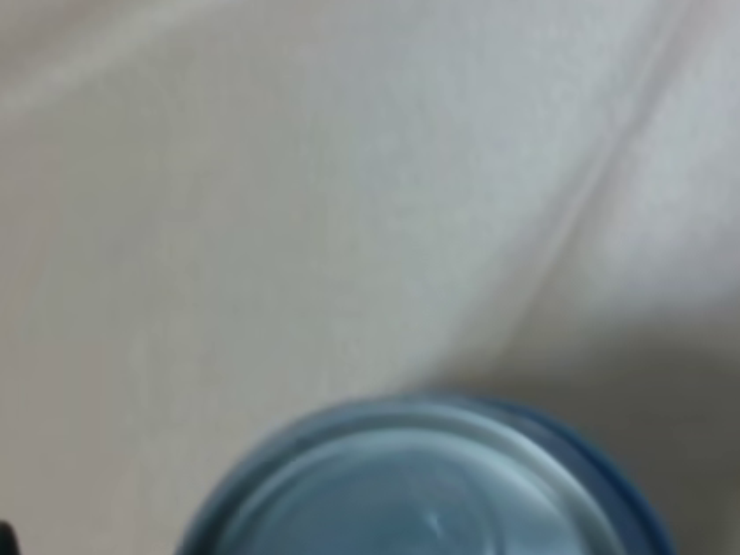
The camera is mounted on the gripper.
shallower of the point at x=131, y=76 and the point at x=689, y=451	the point at x=689, y=451
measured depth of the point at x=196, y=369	12.2 in
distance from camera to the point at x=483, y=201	12.2 in
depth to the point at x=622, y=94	12.3 in
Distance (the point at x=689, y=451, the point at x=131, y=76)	7.9 in
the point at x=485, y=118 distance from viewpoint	12.5 in
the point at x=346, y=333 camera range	12.1 in
